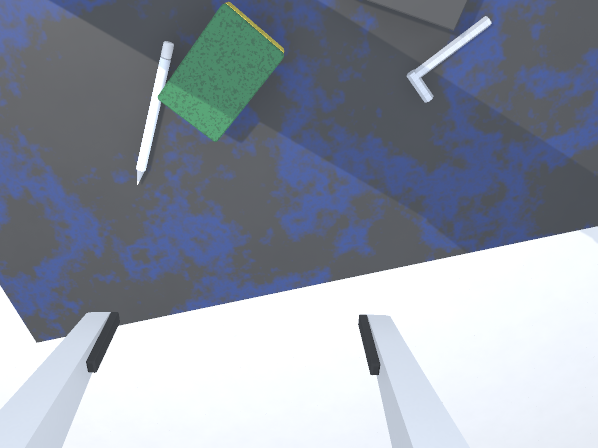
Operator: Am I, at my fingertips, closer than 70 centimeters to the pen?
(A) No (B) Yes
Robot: B
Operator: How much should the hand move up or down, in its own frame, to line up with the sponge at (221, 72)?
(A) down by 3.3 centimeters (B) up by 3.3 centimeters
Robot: B
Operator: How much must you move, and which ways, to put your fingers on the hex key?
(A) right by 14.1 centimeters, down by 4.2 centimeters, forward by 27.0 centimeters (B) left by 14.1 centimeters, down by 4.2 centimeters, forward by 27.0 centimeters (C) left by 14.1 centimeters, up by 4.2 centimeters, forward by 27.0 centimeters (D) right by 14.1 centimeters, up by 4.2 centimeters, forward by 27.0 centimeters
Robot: D
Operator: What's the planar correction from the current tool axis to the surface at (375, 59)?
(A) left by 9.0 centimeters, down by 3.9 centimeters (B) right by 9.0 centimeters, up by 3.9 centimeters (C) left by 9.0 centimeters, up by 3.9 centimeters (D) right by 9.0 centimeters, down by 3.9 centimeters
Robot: B
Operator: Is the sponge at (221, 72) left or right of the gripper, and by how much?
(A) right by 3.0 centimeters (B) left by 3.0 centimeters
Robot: B
